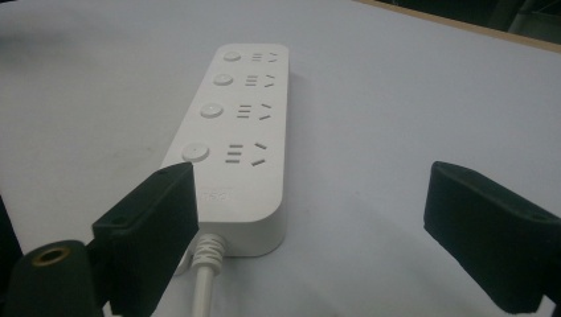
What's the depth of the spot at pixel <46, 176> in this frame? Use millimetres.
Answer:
193 millimetres
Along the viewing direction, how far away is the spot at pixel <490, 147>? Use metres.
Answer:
0.218 metres
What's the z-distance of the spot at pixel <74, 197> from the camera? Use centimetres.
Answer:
18.0 centimetres
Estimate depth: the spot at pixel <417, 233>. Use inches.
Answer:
6.4 inches
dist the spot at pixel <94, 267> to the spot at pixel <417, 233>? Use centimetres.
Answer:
15.8 centimetres
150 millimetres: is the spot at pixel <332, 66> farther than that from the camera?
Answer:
yes
